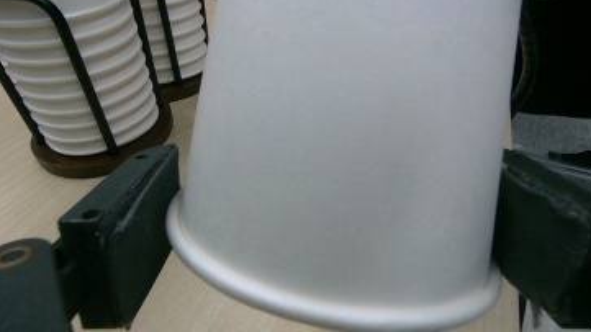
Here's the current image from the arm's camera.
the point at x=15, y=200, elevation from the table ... 0 cm
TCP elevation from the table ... 10 cm
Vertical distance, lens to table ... 18 cm
